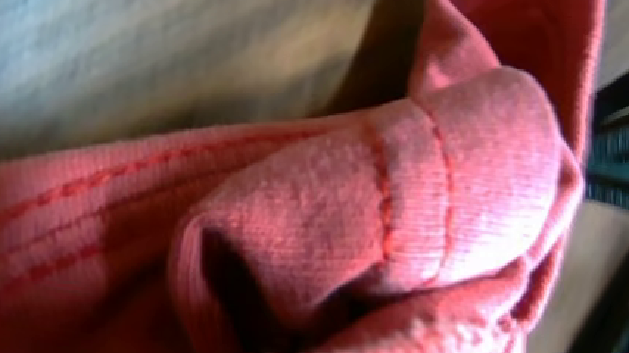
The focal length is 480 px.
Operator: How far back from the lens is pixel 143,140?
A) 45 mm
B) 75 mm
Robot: B) 75 mm
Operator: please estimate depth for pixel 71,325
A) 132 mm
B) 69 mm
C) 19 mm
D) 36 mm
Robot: B) 69 mm
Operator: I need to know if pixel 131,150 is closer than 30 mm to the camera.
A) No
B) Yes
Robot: A) No
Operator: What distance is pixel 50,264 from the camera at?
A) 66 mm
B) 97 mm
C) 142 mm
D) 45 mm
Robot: A) 66 mm
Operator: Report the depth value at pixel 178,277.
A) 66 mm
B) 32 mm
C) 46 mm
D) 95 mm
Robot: A) 66 mm
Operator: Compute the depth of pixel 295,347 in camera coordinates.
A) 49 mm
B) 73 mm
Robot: B) 73 mm
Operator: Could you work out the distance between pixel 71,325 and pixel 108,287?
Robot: 7 mm
